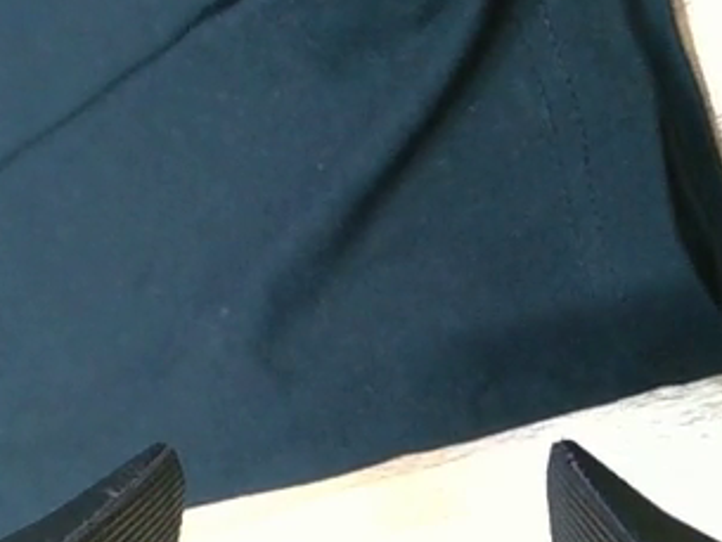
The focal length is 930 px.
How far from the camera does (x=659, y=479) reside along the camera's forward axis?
17.1 centimetres

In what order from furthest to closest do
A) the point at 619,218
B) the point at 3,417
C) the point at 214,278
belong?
the point at 3,417, the point at 214,278, the point at 619,218

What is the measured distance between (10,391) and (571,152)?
20.2 cm

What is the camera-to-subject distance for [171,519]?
143 mm

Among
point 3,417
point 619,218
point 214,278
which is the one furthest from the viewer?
point 3,417

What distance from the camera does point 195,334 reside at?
233 mm

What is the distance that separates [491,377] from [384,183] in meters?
0.044

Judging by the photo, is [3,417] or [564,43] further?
[3,417]

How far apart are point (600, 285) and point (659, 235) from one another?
0.56 inches

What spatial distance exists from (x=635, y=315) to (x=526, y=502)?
0.053 meters

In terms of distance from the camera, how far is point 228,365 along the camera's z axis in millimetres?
229

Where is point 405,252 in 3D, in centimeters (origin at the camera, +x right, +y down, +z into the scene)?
(0.9, -0.4, 18.8)

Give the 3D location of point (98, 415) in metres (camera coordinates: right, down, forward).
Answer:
(-0.075, 0.041, 0.266)

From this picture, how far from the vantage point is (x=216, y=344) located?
23.0 cm

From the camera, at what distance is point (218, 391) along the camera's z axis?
0.766ft

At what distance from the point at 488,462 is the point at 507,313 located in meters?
0.037

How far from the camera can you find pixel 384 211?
0.623 ft

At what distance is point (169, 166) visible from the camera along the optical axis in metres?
0.227

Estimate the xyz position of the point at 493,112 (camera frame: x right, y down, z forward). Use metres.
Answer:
(0.024, -0.029, 0.171)

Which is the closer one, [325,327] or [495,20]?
[495,20]

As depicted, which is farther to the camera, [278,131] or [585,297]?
[278,131]

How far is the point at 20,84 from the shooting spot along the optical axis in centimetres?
25.5

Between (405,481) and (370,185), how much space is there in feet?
0.224
